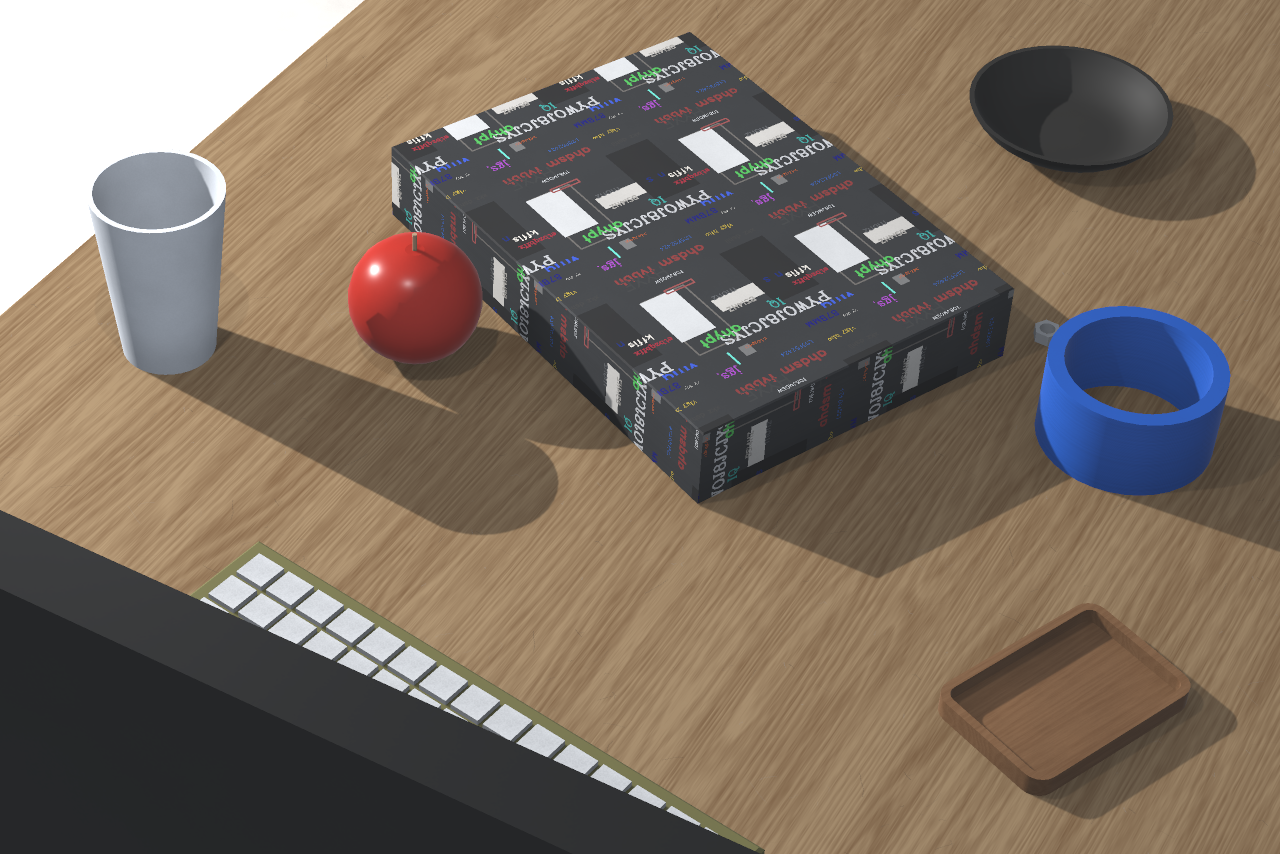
camera to point <1032, 761> distance pls
Measure in m. Just the number. Answer: 1.30
What's the z-distance of the nut @ <1043, 331> from the camera? Measure in m. Just the number. Answer: 1.54
How much distance lies between the bowl @ <1070, 108> and the box @ <701, 261>, point to point? Measure in m. Just the number. Answer: 0.31
Point <628, 317> is how far from the nut @ <1043, 331>? Measure in m. Just the number. Answer: 0.24
Which object has the greater depth, the box @ <701, 261> or point <1057, 772>? Answer: box @ <701, 261>
I'm trying to tell which is farther from the camera, point <1080, 81> or point <628, 317>. Answer: point <1080, 81>
depth of the bowl @ <1070, 108>
Measure in m. Just the number. Answer: 1.69
